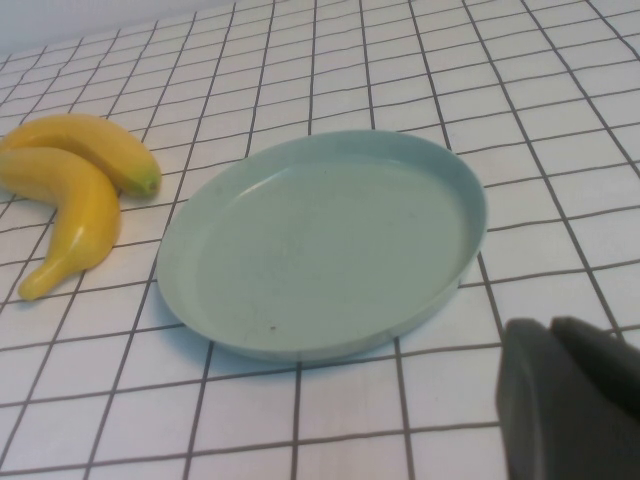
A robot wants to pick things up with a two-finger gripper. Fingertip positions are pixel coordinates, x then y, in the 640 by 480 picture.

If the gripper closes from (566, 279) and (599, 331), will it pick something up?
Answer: No

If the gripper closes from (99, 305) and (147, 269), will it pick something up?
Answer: No

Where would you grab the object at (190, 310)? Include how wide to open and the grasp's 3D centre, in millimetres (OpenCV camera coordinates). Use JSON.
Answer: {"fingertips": [[166, 356], [233, 309]], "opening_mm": 41, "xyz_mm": [-57, 44, 309]}

